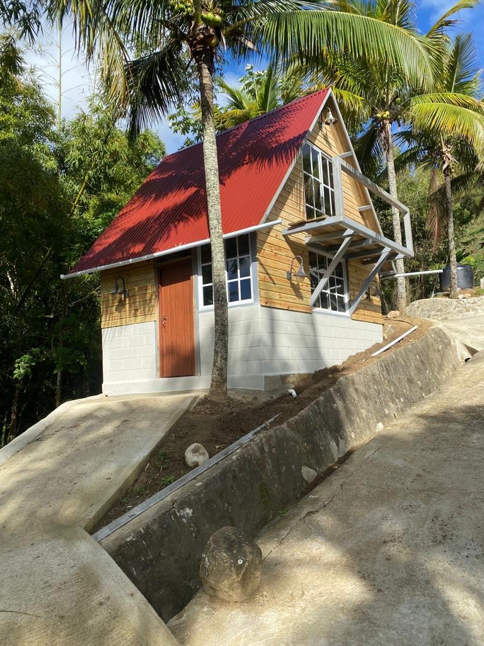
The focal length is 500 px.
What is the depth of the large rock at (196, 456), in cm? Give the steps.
Edges: (185, 464), (206, 450)
Real size: about 28.4 cm
Apparent size = sqrt((206 - 185)^2 + (464 - 450)^2) = 25 px
Distance = focal length * real size / apparent size = 500 * 28.4 / 25 = 568.0 cm
